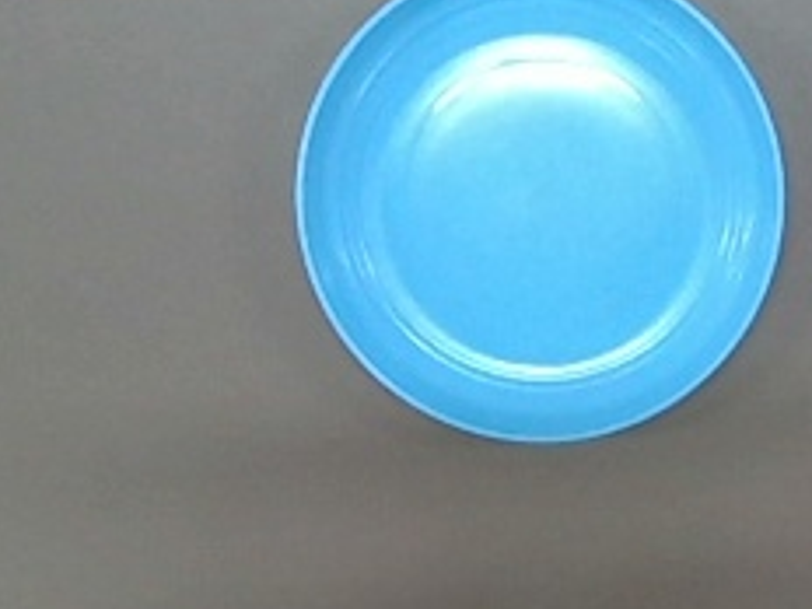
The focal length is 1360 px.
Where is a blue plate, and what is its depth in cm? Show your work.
Pixel: (537, 148)
Endpoints: (299, 196), (782, 196)
Apparent size = 782 - 299 = 483 px
Actual size ≈ 19.7 cm
Distance from the camera = focal length × actual size / apparent size = 1360 × 19.7 / 483 = 55.5 cm
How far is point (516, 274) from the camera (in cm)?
57.2
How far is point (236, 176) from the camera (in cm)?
56.8
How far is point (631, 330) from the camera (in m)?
0.579
